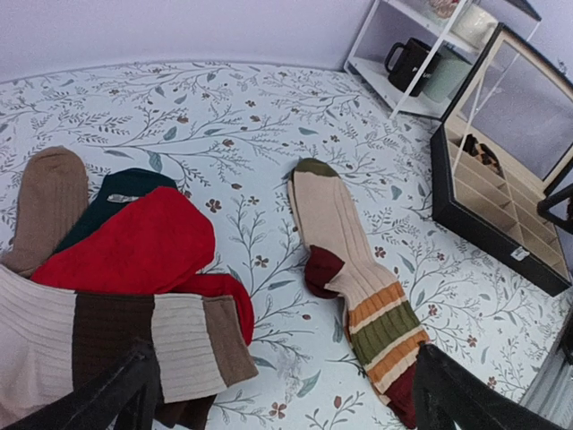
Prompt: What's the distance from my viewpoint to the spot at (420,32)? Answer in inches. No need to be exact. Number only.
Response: 25

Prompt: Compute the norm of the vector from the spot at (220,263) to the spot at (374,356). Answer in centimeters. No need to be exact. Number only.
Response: 17

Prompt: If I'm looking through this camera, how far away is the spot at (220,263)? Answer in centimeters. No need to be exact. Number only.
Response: 28

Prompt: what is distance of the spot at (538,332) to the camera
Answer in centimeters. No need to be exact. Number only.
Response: 34

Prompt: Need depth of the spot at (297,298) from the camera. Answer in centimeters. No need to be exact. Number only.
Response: 28

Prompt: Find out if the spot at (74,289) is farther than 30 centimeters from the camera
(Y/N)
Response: N

